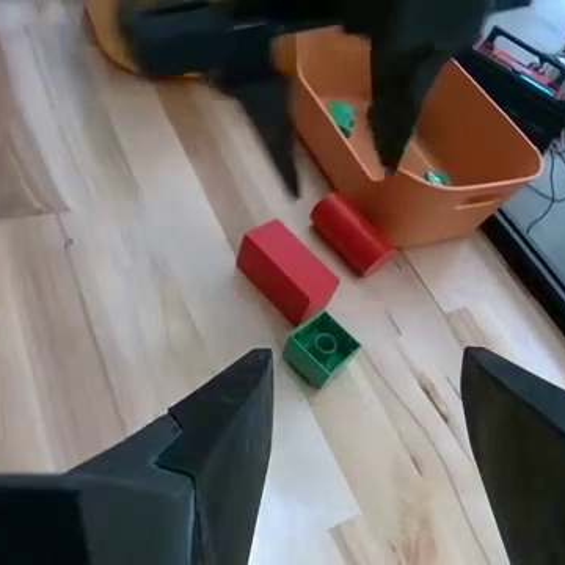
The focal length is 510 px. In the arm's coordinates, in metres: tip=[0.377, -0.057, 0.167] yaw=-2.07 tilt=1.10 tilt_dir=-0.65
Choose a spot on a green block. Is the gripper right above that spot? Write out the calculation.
Green block: pixel (320, 346)
Where the gripper would land: (235, 559)
Gap right in the picture ≈ 0.036 m
Gap up in the picture ≈ 0.114 m
Picture right, in the arm's axes = (cos(yaw), sin(yaw)) = (cos(-2.07), sin(-2.07)) = (-0.479, -0.878)
Picture up, in the arm's axes = (-sin(yaw), cos(yaw)) = (0.878, -0.479)
Move = gap right * picture right + gap up * picture up = 0.036 * (-0.479, -0.878) + 0.114 * (0.878, -0.479) = (0.083, -0.086) m
New position = tip + move = (0.377, -0.057) + (0.083, -0.086) = (0.460, -0.143) m
Length of the move = sqrt(0.083^2 + (-0.086)^2) = 0.120 m
Lined up (within 0.02 m)? 0.120 >= 0.02, so no
